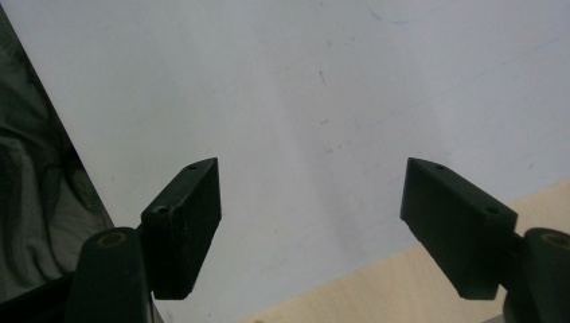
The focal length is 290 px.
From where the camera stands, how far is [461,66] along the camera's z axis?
0.27 metres

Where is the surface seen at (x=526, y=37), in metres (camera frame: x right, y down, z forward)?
(0.220, -0.113, 0.264)

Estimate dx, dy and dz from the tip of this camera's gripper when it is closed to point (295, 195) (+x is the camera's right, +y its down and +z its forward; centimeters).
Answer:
(0.1, 2.6, 16.3)

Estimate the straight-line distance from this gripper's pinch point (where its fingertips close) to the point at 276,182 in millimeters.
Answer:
163

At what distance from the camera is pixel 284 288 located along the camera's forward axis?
28.3cm

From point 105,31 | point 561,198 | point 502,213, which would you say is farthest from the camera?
point 561,198

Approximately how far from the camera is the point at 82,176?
16.25 inches

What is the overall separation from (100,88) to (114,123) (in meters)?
0.03

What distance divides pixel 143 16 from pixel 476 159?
33.4 cm

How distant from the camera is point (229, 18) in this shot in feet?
0.86

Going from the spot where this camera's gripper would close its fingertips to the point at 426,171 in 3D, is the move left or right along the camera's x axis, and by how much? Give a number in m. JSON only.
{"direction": "right", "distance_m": 0.035}

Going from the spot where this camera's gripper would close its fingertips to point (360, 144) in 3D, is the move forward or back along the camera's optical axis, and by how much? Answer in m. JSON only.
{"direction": "forward", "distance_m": 0.159}

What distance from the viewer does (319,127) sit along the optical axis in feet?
0.89

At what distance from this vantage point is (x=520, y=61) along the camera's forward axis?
265mm

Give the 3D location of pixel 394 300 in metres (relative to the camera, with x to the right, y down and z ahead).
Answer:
(0.115, 0.146, 0.303)

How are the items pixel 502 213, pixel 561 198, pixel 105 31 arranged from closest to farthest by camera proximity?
pixel 502 213, pixel 105 31, pixel 561 198

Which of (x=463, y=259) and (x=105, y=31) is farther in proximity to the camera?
(x=105, y=31)

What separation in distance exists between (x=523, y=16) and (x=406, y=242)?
0.760 ft

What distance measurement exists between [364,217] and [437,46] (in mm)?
170

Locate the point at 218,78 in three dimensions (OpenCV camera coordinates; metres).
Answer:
(-0.060, -0.075, 0.267)

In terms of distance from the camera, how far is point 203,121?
270mm

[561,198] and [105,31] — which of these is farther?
[561,198]

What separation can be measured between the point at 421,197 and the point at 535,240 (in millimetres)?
31

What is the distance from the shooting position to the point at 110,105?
0.27 m

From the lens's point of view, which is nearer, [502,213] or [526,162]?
[502,213]

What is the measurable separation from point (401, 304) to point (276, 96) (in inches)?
9.79

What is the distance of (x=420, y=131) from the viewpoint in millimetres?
271
